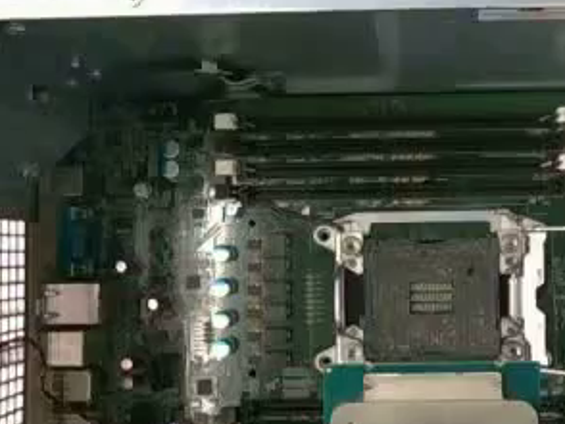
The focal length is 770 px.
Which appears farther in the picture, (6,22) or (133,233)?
(133,233)

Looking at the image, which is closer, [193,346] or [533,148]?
[533,148]

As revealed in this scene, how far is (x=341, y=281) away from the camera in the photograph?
0.334 meters

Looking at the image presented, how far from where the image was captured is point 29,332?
1.066ft

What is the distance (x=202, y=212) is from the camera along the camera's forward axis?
350 mm

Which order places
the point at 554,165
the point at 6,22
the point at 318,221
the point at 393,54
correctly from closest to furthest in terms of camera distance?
the point at 6,22
the point at 393,54
the point at 554,165
the point at 318,221

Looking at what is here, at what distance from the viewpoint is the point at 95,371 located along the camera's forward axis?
0.343 m

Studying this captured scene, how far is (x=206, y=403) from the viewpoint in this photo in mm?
346

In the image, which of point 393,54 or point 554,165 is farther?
point 554,165

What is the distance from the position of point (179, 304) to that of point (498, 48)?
0.584 feet

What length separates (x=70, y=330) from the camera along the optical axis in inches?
13.00

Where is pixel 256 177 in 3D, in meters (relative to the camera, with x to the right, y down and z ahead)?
(-0.011, -0.016, 0.344)

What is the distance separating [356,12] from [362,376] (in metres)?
0.093

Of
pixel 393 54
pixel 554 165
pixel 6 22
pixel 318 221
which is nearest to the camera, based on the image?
pixel 6 22

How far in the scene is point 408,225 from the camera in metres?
0.334

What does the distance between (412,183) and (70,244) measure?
0.152 m

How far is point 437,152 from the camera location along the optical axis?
0.333 m

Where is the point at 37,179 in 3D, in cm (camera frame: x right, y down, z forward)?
(-9.9, -1.4, 32.9)

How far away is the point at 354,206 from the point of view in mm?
339

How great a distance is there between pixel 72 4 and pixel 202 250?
16.2cm

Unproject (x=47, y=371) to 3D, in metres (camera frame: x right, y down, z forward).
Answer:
(-0.097, 0.066, 0.336)

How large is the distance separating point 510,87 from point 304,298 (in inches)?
5.14

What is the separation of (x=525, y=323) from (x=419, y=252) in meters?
0.055
